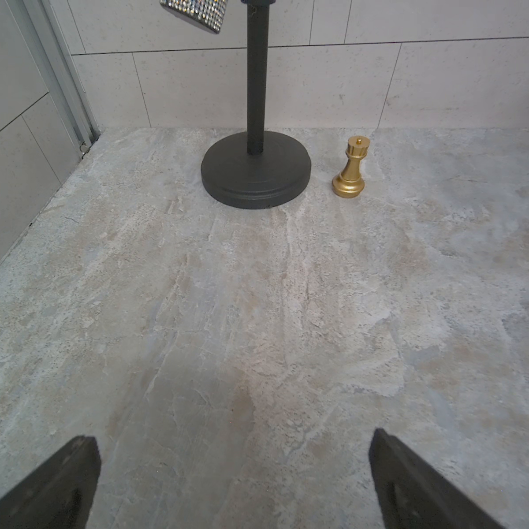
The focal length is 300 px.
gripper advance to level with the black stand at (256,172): 0.23 m.
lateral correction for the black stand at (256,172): Right.
